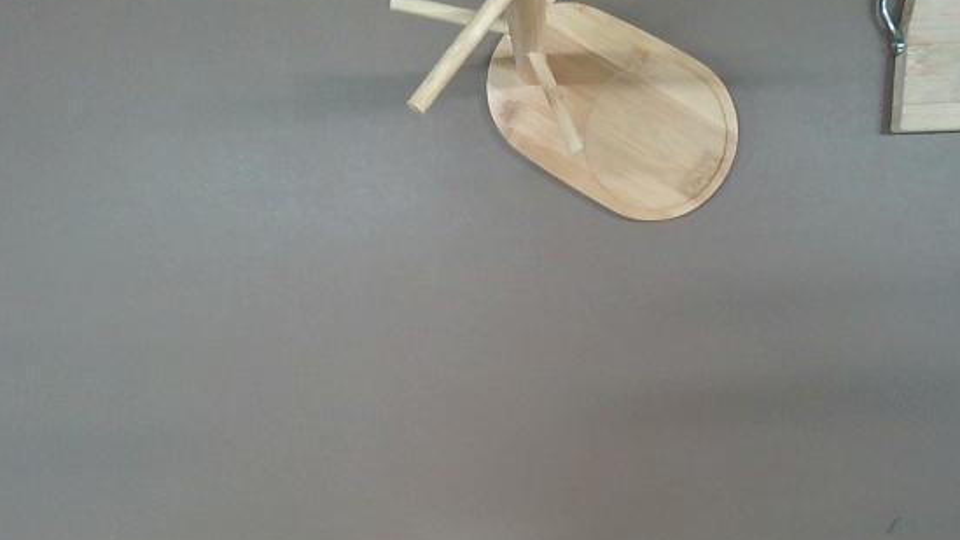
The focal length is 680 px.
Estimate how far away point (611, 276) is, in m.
0.604
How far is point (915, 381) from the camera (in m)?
0.615
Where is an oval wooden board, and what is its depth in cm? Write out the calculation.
Location: (653, 116)
Edge pixels: (499, 46), (725, 175)
Size in the image = sqrt((725 - 499)^2 + (175 - 46)^2) = 260 px
Actual size: about 21.7 cm
Depth = focal length * actual size / size in the image = 680 * 21.7 / 260 = 56.8 cm
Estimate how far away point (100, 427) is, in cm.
64.9
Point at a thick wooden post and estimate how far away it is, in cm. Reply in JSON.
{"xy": [528, 14], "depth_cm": 37.3}
